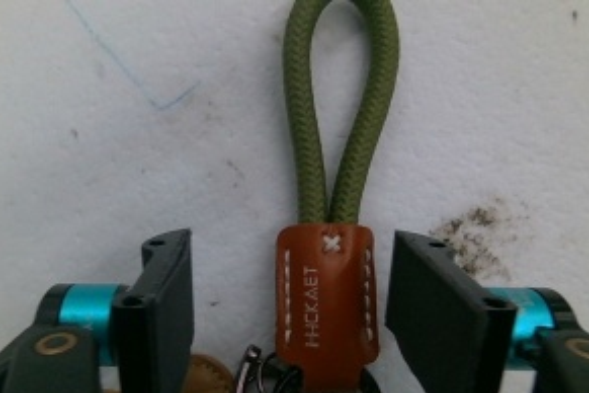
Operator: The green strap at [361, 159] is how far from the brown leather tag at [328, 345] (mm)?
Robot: 46 mm
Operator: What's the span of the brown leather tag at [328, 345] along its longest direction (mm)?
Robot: 39 mm
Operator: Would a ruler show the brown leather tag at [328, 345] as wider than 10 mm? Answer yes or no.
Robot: yes
